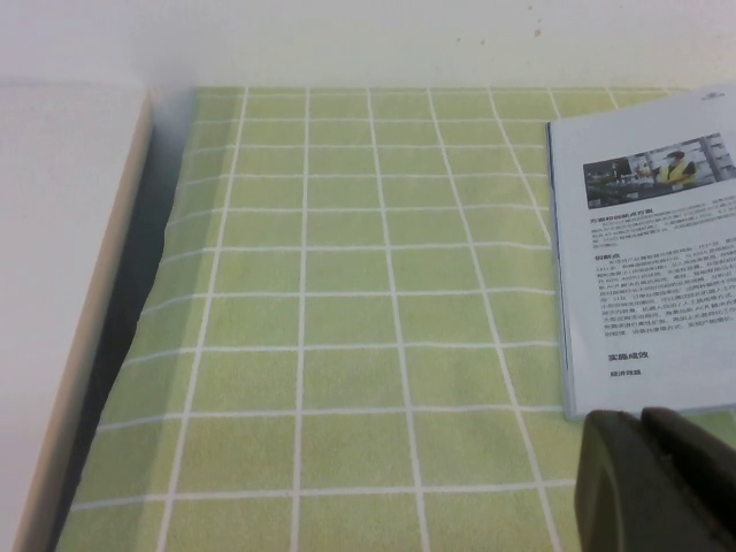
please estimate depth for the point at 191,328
~37.3 centimetres
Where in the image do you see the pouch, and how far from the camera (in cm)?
not visible
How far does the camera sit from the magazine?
~40.9 centimetres
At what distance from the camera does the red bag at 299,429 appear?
no red bag in view
